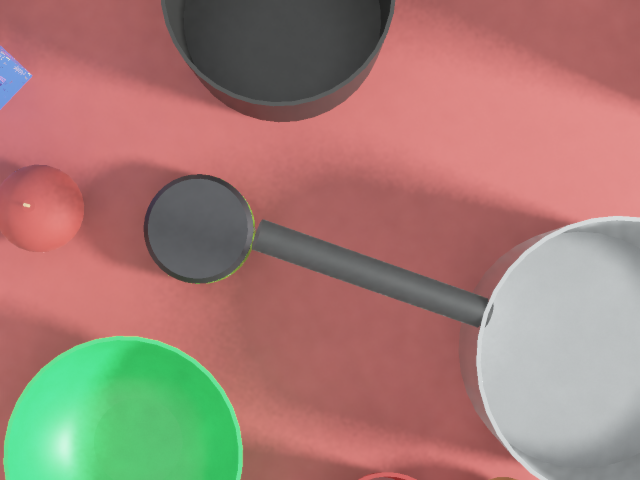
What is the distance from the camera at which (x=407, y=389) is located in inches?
33.51

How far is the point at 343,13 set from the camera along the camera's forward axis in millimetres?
858

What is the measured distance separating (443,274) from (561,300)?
96 millimetres

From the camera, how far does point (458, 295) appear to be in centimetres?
73.7

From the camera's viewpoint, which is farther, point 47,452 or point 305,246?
point 47,452

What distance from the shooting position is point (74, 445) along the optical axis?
2.757 ft

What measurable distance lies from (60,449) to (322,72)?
14.27 inches

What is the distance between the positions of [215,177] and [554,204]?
272 millimetres

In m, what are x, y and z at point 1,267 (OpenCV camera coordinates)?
(-0.255, 0.022, 0.854)

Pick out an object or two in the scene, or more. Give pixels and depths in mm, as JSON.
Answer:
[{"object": "can", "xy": [199, 229], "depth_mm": 820}]

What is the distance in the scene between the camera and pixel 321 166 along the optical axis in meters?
0.86

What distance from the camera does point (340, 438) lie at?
85.0 cm

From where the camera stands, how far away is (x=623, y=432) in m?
0.85

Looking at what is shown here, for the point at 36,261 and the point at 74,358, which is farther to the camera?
the point at 36,261

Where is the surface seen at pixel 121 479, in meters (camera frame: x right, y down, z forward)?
(-0.157, 0.190, 0.844)

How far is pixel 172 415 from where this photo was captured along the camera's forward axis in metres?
0.85

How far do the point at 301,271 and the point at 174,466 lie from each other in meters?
0.18

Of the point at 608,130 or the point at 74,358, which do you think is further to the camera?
the point at 608,130
